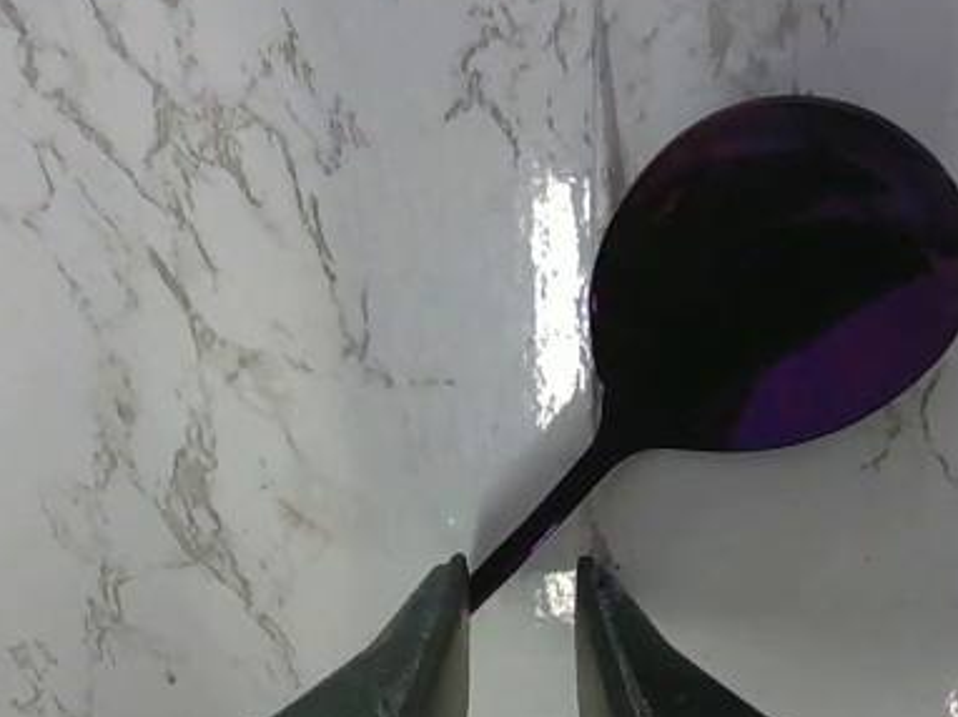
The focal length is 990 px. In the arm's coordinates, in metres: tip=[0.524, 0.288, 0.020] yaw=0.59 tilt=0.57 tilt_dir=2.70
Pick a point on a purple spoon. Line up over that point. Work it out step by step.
Purple spoon: at (786, 266)
Where the gripper would land: (534, 568)
Error right in the picture ≈ 0.036 m
Error up in the picture ≈ 0.055 m
Picture right, in the arm's axes = (cos(yaw), sin(yaw)) = (cos(0.59), sin(0.59)) = (0.831, 0.556)
Picture up, in the arm's axes = (-sin(yaw), cos(yaw)) = (-0.556, 0.831)
Move = error right × picture right + error up × picture up = 0.036 × (0.831, 0.556) + 0.055 × (-0.556, 0.831) = (-0.001, 0.066) m
Target = tip + move = (0.524, 0.288) + (-0.001, 0.066) = (0.523, 0.354) m
Distance to move = √((-0.001)² + 0.066²) = 0.066 m
Lined up before the move (within 0.02 m)? 0.066 ≥ 0.02, so no
